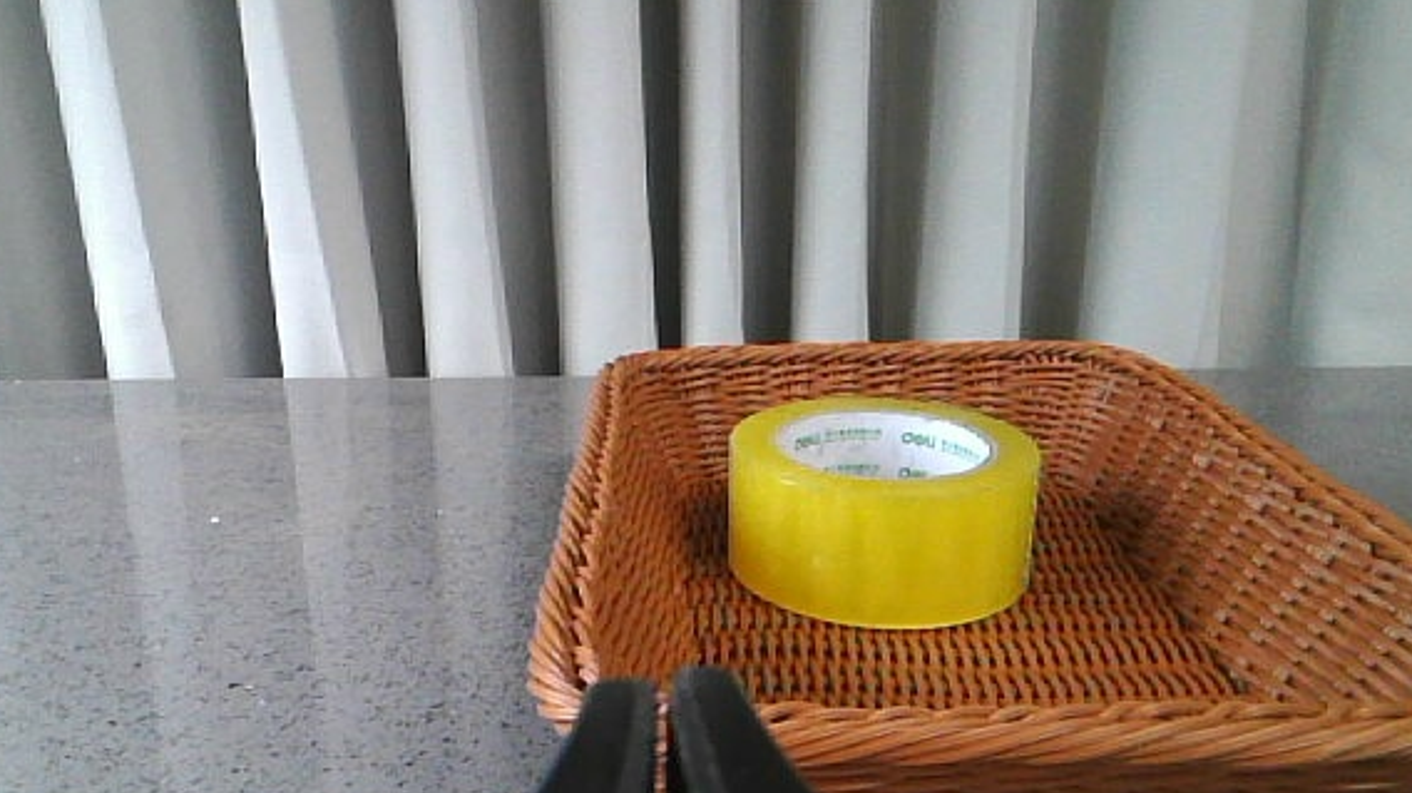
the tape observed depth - 0.398m
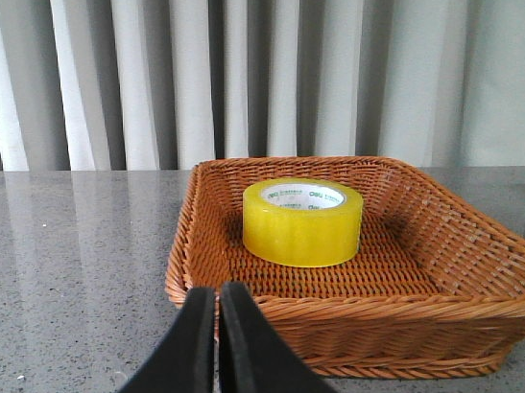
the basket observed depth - 0.259m
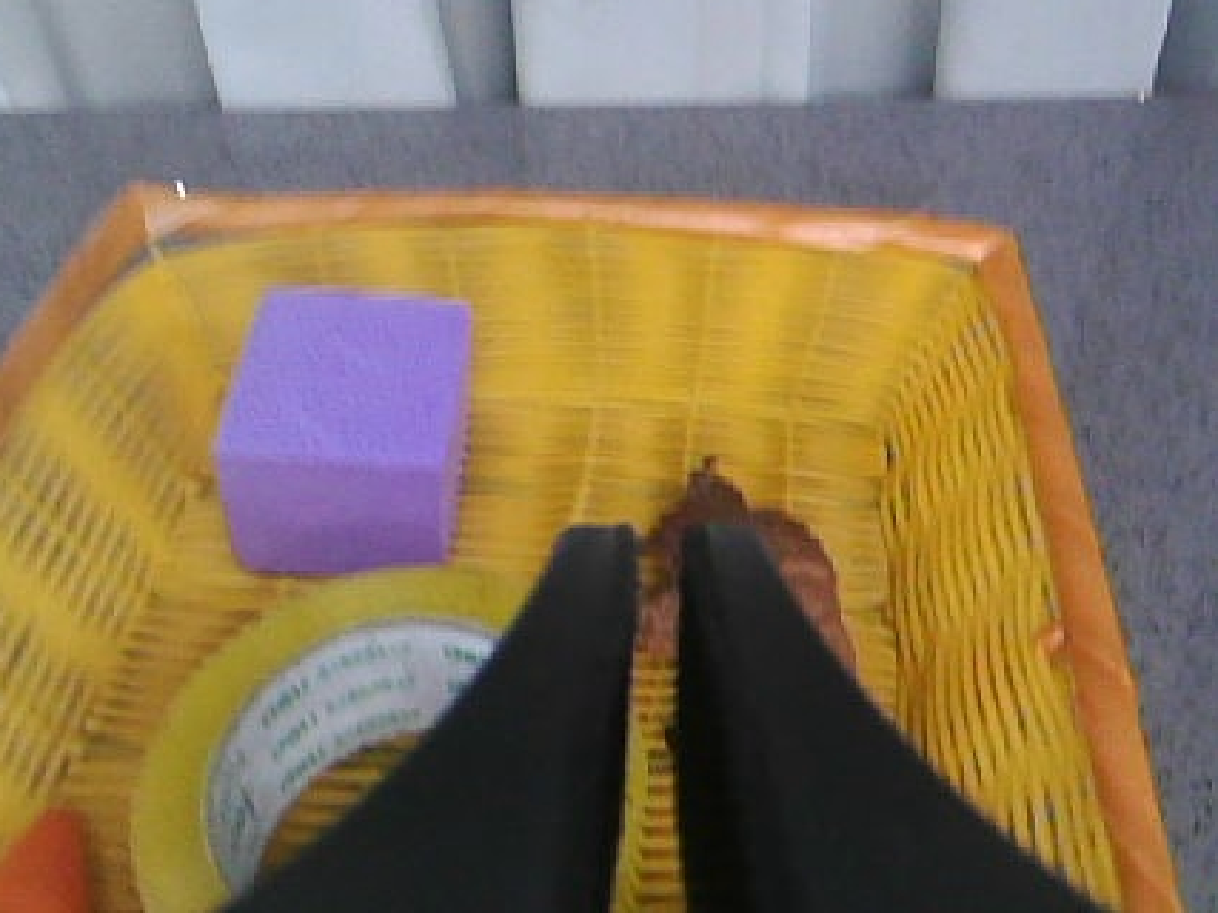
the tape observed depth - 0.338m
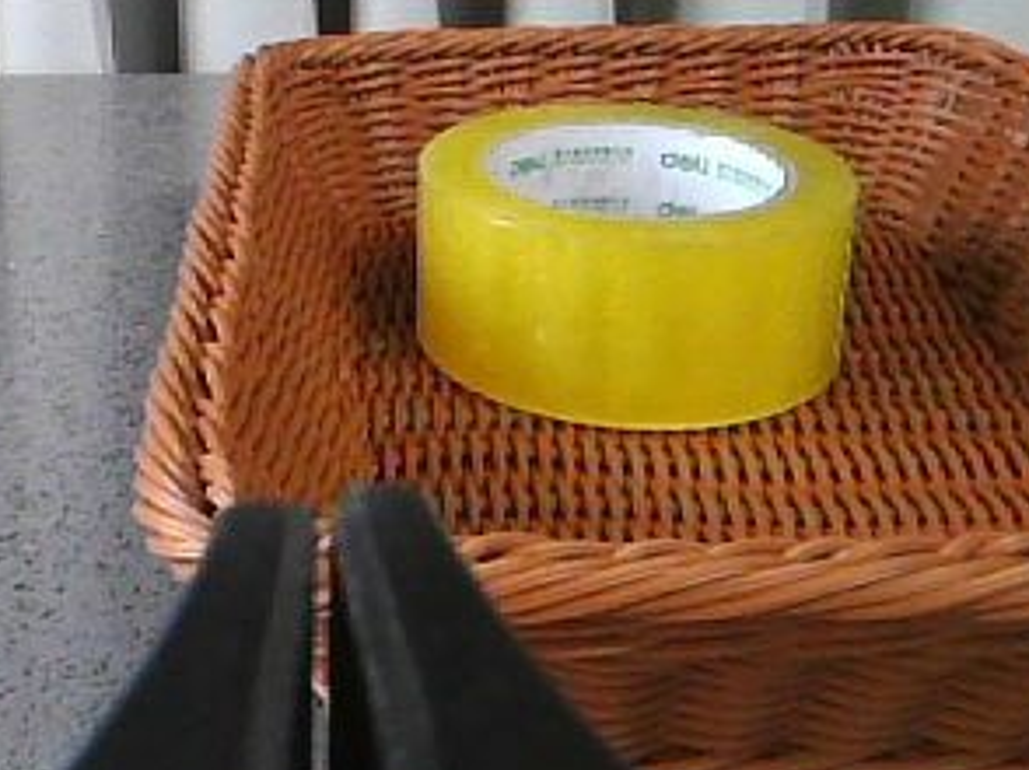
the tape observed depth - 0.397m
